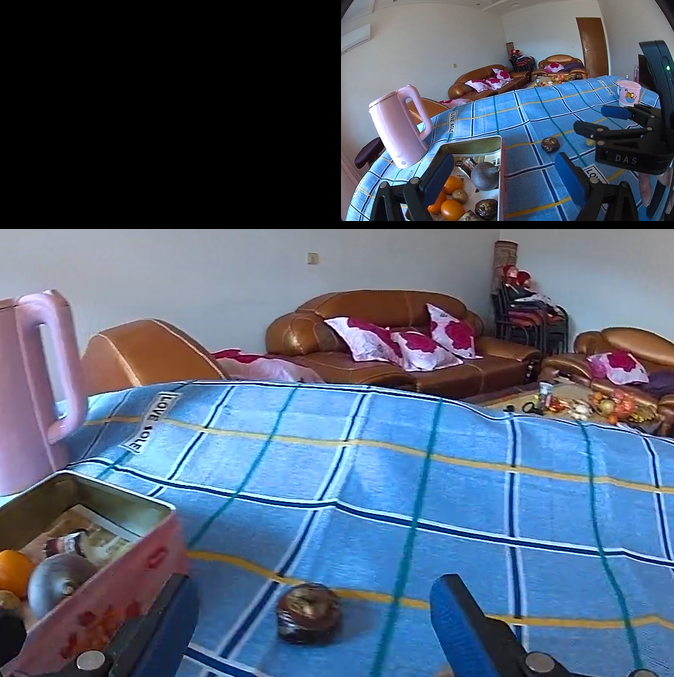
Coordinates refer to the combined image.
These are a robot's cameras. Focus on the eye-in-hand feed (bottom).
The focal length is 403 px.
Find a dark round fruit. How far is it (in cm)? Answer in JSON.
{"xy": [310, 614], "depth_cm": 20.6}
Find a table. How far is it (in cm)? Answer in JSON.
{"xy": [537, 481], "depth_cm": 31.2}
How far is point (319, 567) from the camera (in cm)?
26.4
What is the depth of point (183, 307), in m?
2.19
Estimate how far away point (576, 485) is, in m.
0.30
